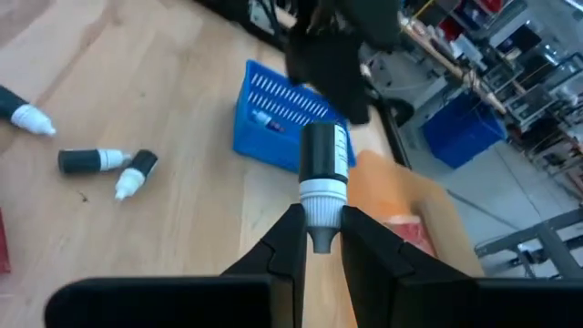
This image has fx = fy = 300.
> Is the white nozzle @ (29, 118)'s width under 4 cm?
yes
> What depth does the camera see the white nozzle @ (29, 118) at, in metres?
0.216
